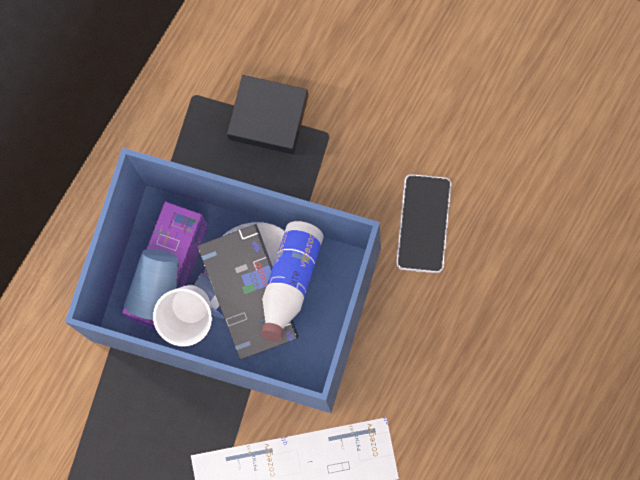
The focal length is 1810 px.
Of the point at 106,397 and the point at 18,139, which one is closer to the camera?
the point at 106,397

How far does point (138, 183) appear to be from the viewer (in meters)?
2.701

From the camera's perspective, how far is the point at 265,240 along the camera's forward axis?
2.662 meters

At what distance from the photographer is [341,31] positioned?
9.184ft

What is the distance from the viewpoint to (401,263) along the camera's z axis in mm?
2723

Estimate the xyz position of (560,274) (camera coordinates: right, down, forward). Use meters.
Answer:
(0.362, 0.052, 2.719)

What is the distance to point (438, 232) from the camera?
107.45 inches

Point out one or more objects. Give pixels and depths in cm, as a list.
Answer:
- phone (423, 223): 273.3 cm
- box (242, 287): 255.8 cm

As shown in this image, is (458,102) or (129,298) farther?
(458,102)

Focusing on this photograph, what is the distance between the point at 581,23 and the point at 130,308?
829 mm

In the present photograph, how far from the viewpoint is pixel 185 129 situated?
2.781 m

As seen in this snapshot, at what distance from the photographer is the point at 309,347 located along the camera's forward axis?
106.75 inches

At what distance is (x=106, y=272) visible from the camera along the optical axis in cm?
265.8

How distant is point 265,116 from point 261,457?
514 mm

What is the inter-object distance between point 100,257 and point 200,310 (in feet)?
0.537

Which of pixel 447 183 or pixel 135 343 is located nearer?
pixel 135 343

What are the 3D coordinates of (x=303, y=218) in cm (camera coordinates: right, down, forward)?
(-2.4, -3.1, 263.1)

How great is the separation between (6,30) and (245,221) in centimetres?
48.3
